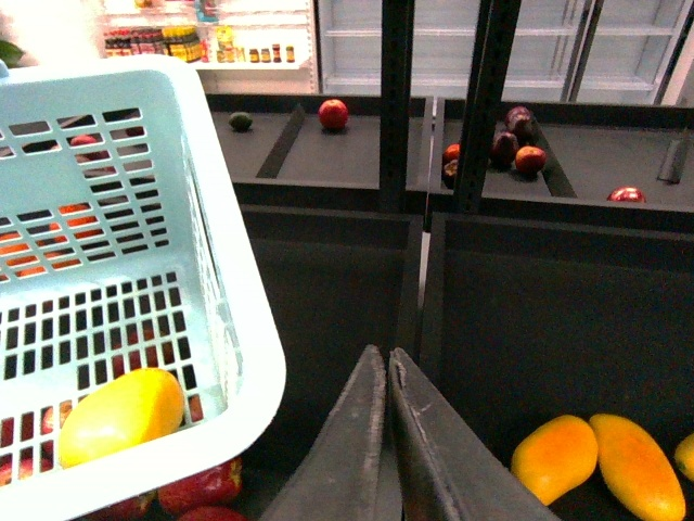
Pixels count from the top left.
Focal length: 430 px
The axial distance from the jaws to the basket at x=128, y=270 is 0.277 m.
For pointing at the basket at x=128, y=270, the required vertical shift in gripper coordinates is down.
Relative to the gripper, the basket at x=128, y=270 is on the left.
